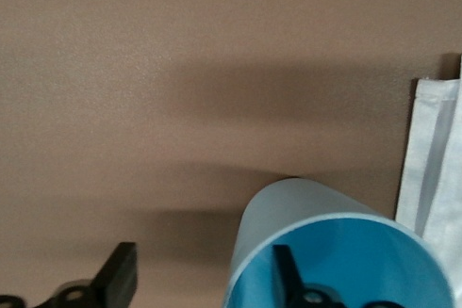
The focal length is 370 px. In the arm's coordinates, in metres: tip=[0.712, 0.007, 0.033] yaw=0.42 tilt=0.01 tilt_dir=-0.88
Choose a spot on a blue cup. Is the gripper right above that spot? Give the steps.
Blue cup: at (299, 213)
Where the gripper would land: (207, 240)
Gap right in the picture ≈ 0.035 m
Gap up in the picture ≈ 0.039 m
Picture right, in the arm's axes = (cos(yaw), sin(yaw)) = (cos(0.42), sin(0.42)) = (0.913, 0.408)
Picture up, in the arm's axes = (-sin(yaw), cos(yaw)) = (-0.408, 0.913)
Move = gap right × picture right + gap up × picture up = 0.035 × (0.913, 0.408) + 0.039 × (-0.408, 0.913) = (0.016, 0.050) m
Goal = tip + move = (0.712, 0.007) + (0.016, 0.050) = (0.728, 0.057) m
Length of the move = √(0.016² + 0.050²) = 0.052 m
Lined up (within 0.02 m)? 0.052 ≥ 0.02, so no
